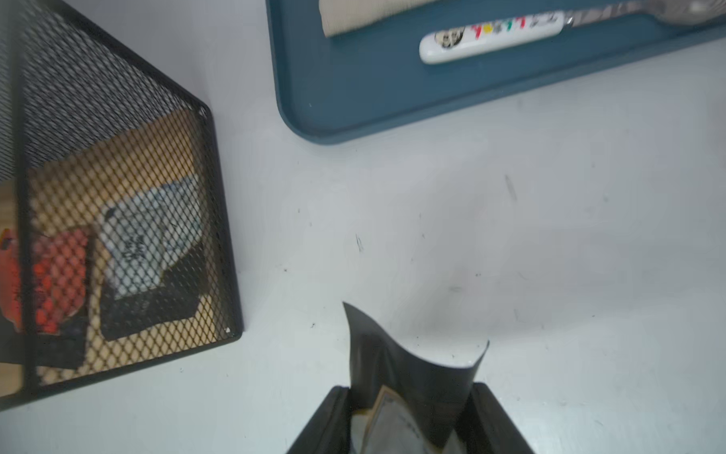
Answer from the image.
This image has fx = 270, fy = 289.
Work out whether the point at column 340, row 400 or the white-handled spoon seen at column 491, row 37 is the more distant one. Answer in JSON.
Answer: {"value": "white-handled spoon seen at column 491, row 37"}
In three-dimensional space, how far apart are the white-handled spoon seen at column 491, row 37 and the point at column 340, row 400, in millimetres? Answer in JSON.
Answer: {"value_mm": 200}
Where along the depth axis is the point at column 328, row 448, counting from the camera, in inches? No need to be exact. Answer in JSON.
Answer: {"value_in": 3}
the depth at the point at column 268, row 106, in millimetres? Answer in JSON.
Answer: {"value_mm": 221}
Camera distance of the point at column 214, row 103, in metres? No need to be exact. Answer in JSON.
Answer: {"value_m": 0.23}
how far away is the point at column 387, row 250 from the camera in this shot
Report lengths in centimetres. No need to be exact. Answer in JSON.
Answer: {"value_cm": 18}
